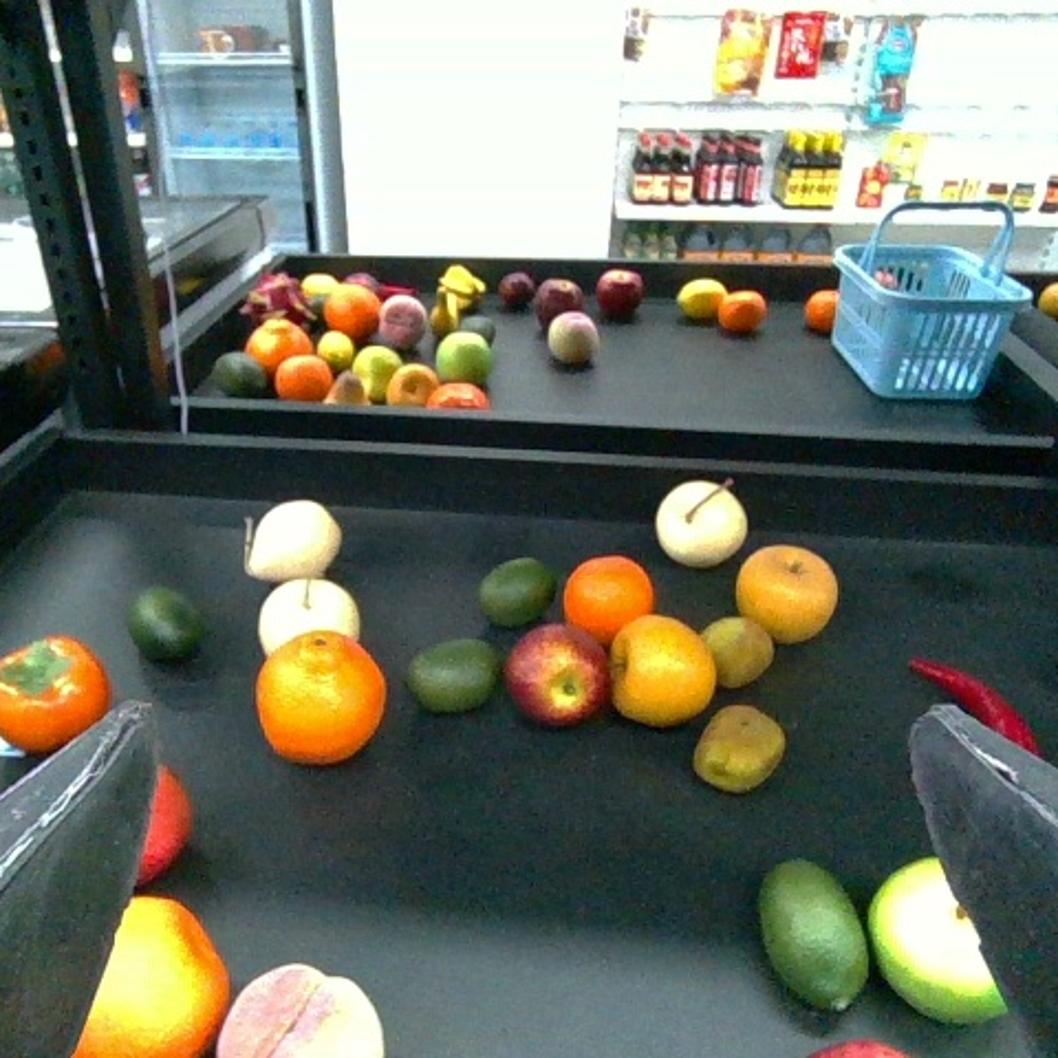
The range from the camera to the small blue basket is 135.6 centimetres.
The red apple at (x=556, y=666) and the green apple at (x=909, y=942) sit about 28.4 centimetres from each other.
Of the green apple at (x=909, y=942) and the red apple at (x=556, y=666), the more distant from the viewpoint is the red apple.
